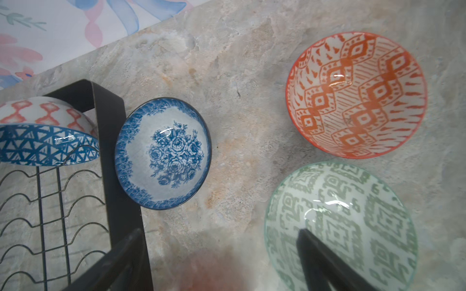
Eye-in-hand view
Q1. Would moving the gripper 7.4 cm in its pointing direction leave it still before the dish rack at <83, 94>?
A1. yes

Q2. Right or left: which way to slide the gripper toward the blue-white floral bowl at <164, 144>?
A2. left

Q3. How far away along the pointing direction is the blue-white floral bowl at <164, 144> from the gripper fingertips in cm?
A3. 14.9 cm

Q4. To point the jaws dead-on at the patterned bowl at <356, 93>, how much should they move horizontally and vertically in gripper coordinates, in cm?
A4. right by 16.1 cm, up by 5.4 cm

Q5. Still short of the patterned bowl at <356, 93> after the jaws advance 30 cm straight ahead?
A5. no

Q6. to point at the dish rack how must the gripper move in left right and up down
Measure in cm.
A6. left by 17.7 cm, up by 4.8 cm

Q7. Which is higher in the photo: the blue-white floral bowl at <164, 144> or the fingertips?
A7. the blue-white floral bowl at <164, 144>

